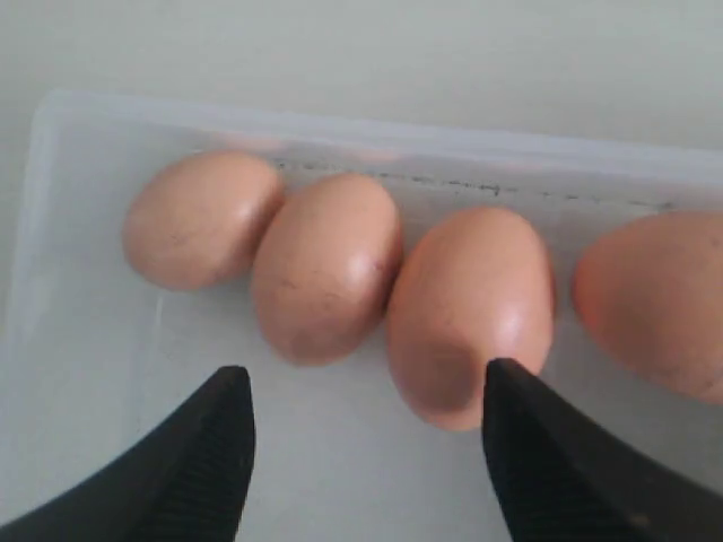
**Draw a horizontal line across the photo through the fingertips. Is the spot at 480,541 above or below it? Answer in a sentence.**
The spot at 480,541 appears below the fingertips in the photo.

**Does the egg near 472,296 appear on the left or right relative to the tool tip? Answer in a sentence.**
To reach the egg near 472,296, the hand has to go right.

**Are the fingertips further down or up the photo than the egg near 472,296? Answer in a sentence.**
The fingertips are further down in the photo.

